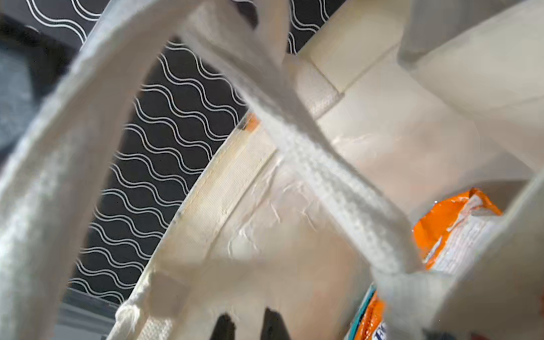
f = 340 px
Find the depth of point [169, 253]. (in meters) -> 0.204 m
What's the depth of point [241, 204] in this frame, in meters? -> 0.203 m
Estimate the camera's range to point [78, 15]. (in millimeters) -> 472 mm
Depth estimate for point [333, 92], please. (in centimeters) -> 16.2 cm
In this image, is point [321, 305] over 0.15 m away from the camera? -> yes
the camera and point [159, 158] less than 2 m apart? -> yes
